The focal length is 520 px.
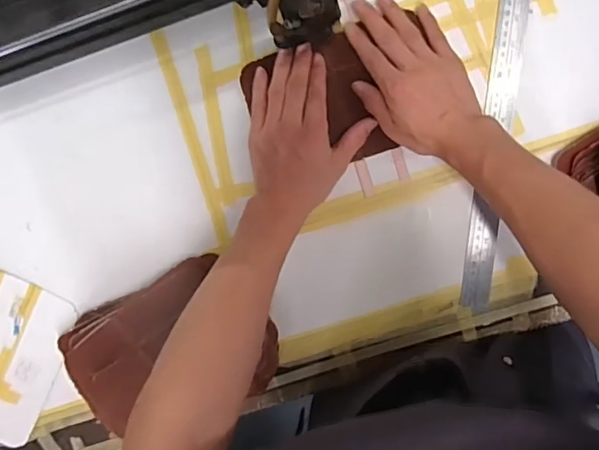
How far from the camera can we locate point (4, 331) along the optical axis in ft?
2.038

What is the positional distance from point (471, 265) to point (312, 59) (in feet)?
0.896

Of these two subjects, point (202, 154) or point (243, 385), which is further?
point (202, 154)

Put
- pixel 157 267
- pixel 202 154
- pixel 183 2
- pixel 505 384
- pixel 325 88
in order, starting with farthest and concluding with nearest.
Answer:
pixel 157 267, pixel 202 154, pixel 325 88, pixel 505 384, pixel 183 2

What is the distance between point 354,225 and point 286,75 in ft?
0.562

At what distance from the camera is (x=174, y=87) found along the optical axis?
560 mm

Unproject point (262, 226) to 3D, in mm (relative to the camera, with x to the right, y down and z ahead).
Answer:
(-32, 2, 481)

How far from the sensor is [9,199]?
1.958ft

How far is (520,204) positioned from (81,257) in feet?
1.527

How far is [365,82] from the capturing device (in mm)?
515

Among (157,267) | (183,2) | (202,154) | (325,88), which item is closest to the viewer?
(183,2)

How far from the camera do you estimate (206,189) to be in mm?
571

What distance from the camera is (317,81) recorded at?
20.24 inches

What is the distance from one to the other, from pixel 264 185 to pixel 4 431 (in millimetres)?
432

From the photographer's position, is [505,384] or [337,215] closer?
[505,384]

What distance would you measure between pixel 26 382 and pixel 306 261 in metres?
0.356

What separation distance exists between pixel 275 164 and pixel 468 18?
243 mm

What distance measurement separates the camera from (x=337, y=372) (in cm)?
58.7

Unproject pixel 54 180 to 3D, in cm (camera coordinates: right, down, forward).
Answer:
(-26.1, -4.8, 58.5)

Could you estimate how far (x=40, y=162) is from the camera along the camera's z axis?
1.909 ft

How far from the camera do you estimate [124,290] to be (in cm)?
61.2

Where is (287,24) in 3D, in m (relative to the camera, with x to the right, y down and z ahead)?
(-0.007, -0.145, 0.377)

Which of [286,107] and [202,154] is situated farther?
[202,154]
